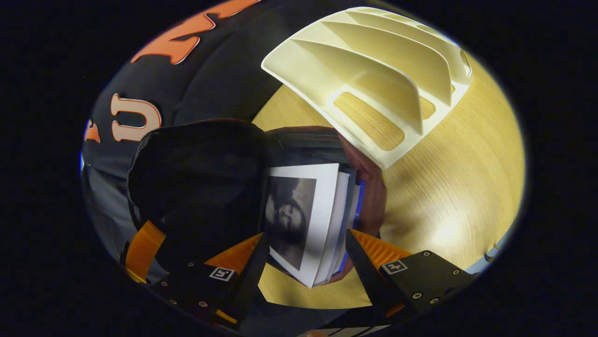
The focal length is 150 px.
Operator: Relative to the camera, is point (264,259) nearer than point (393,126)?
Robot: Yes
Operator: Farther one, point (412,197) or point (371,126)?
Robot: Point (371,126)
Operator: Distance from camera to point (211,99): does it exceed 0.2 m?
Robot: Yes
